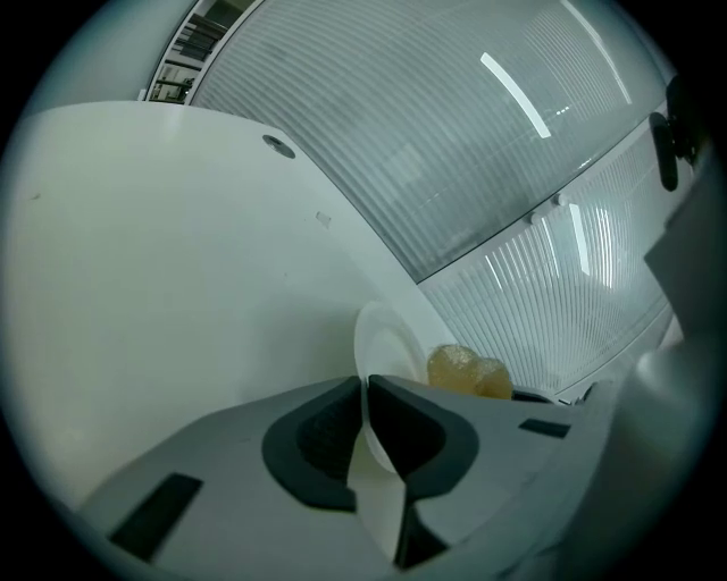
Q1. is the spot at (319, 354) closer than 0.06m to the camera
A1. no

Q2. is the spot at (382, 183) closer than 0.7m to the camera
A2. yes

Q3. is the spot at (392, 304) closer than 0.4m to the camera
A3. yes

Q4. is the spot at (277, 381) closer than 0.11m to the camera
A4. yes

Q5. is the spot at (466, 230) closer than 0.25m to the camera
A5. no

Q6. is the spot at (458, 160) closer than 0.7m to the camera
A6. yes

